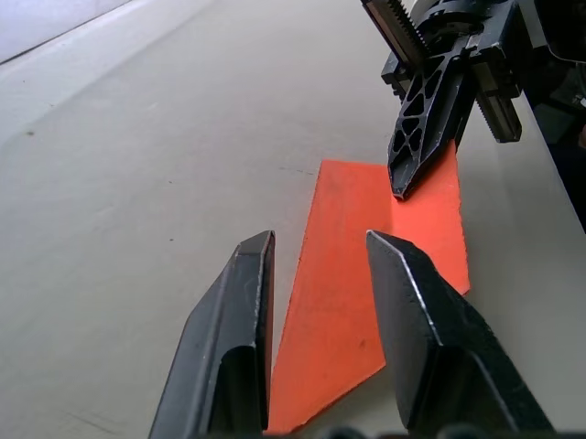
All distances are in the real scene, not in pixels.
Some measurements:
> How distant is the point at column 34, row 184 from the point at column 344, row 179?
0.161 m
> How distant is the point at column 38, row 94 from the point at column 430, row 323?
0.254 m
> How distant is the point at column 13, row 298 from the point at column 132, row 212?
0.058 m
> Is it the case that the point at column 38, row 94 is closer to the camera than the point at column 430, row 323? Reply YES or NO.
NO
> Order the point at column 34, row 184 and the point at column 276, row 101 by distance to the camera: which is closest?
The point at column 34, row 184
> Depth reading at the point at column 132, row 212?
0.173 m
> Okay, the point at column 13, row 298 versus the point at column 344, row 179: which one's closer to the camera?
The point at column 13, row 298
